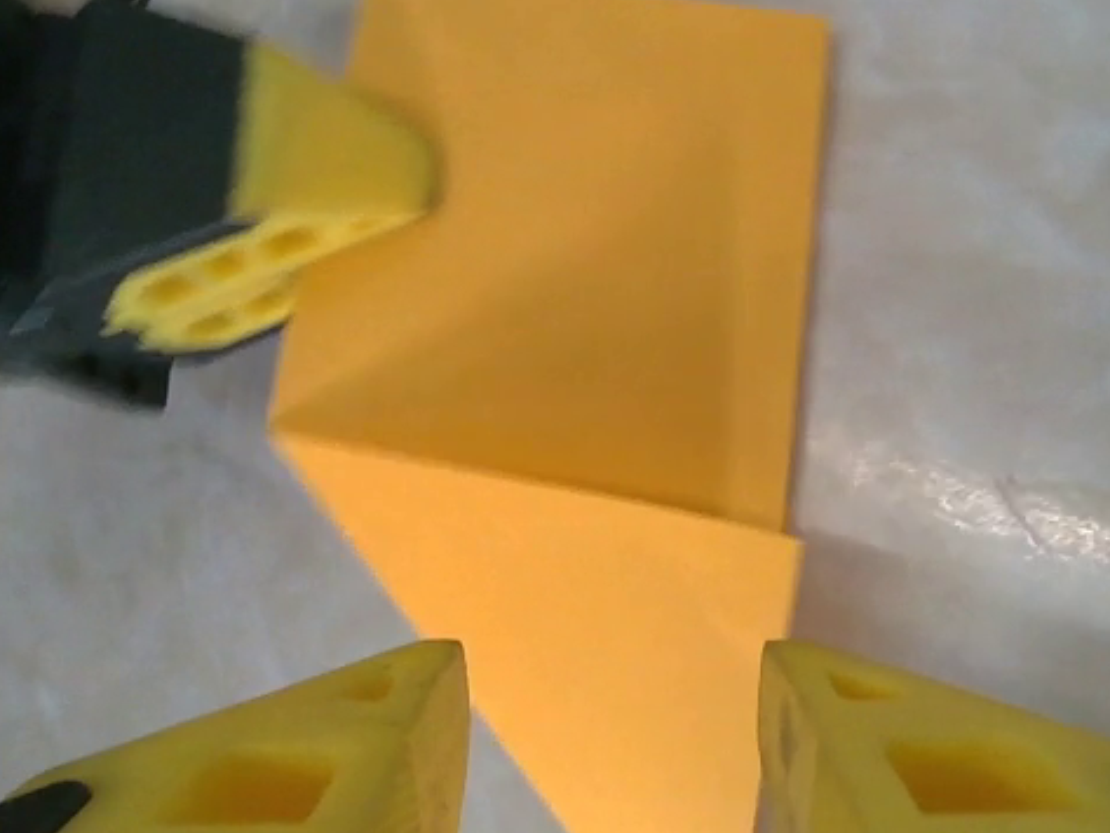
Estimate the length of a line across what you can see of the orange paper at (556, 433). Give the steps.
Real size ~ 9.7 cm
Edges: (274, 408), (786, 454)
Size in pixels = sqrt((786 - 274)**2 + (454 - 408)**2) = 514 px
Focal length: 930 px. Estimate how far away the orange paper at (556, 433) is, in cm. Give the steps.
Distance from the camera = focal length * real size / size in pixels = 930 * 9.7 / 514 = 17.6 cm
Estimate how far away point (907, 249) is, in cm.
17.9
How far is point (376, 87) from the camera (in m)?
0.194
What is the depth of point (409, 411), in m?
0.172
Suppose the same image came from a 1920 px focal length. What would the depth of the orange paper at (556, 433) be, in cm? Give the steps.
Distance from the camera = focal length * real size / size in pixels = 1920 * 9.7 / 514 = 36.2 cm
